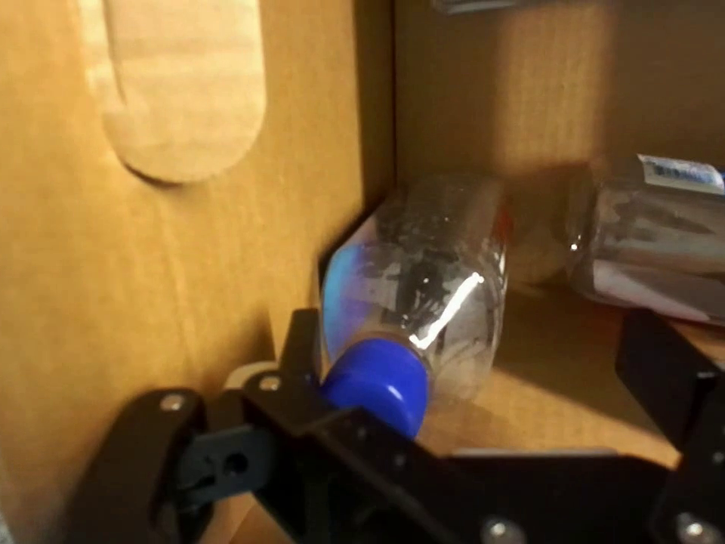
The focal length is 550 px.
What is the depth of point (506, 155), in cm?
28.4
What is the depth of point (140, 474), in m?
0.088
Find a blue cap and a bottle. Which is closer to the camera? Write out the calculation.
Blue cap: pixel (375, 380), depth ≈ 14.2 cm
Bottle: pixel (708, 242), depth ≈ 23.6 cm
Compare the depths: 14.2 < 23.6
Answer: blue cap
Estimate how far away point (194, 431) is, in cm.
10.7
